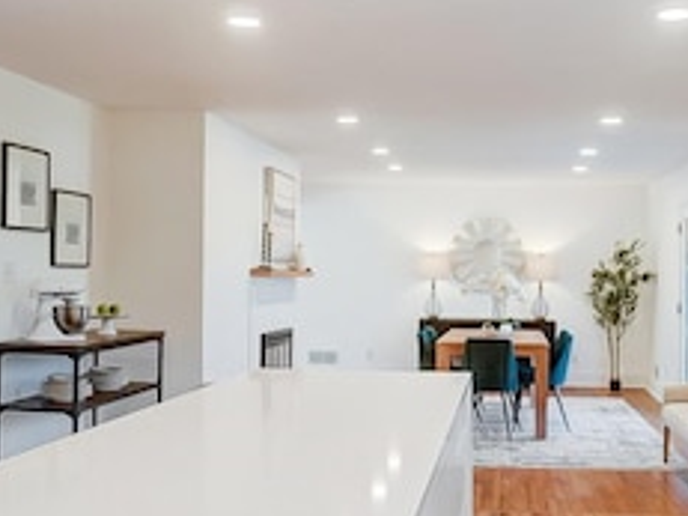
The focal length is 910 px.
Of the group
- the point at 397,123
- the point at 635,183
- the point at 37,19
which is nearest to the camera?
the point at 37,19

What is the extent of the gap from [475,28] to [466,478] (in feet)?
6.42

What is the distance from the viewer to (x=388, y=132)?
6.96 meters

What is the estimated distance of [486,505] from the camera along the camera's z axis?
4.89 metres

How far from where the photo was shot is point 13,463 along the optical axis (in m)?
1.87

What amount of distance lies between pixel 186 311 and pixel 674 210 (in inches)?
210

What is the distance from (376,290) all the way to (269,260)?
3.35 metres

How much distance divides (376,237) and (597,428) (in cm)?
415

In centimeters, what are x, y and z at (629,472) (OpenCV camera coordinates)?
(185, 139, 579)

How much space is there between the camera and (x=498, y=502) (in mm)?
4971

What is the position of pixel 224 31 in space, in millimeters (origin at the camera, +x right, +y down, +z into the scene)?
(-530, -999, 4178)

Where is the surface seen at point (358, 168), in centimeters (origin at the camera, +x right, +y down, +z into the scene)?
(16, -89, 942)

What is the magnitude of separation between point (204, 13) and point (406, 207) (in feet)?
23.5

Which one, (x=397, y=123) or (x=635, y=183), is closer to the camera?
(x=397, y=123)

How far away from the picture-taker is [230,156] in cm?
680

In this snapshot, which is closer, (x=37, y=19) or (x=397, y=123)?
(x=37, y=19)

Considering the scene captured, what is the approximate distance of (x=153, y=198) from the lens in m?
6.29

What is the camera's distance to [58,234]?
572 centimetres

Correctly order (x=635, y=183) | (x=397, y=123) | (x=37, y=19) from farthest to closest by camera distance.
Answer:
(x=635, y=183) → (x=397, y=123) → (x=37, y=19)

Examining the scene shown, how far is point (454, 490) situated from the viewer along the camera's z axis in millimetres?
2750

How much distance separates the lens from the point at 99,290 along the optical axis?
6.24 metres

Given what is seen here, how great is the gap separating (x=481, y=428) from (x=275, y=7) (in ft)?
15.2
